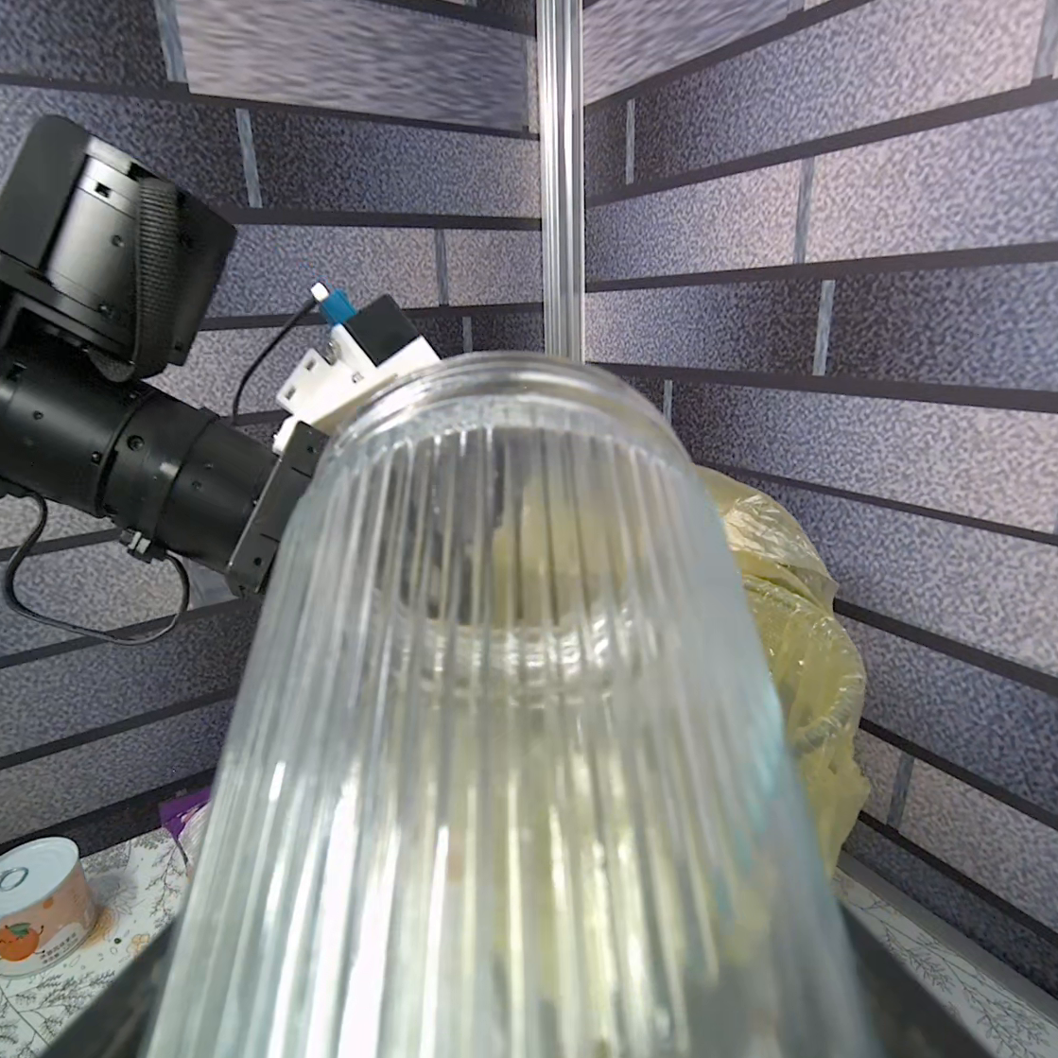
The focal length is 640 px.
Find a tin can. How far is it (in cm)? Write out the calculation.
Location: (29, 901)
Opposite edges: (10, 851), (59, 959)
Apparent size = √((59 − 10)² + (959 − 851)²) = 119 px
Physical size ≈ 9.2 cm
Depth = focal length × physical size / apparent size = 640 × 9.2 / 119 = 49.5 cm
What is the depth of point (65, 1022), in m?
0.465
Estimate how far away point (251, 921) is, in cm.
6.2
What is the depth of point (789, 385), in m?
0.560
